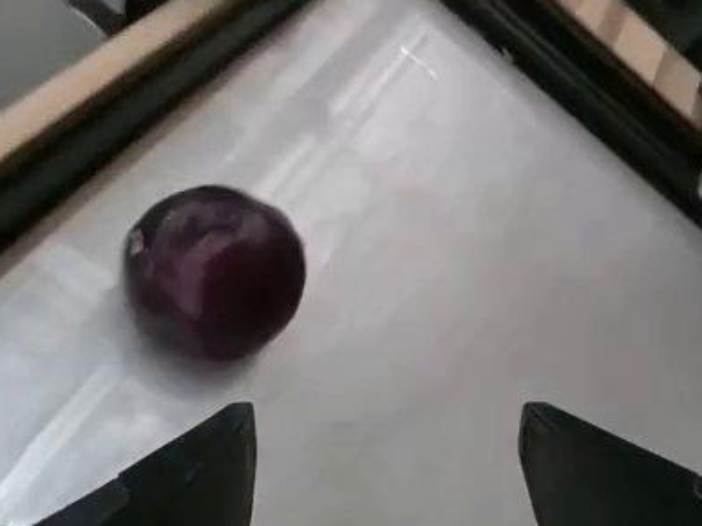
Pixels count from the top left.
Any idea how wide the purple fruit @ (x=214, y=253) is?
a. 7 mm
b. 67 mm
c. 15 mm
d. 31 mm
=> b
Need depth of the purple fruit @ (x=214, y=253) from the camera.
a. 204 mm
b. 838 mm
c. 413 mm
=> a
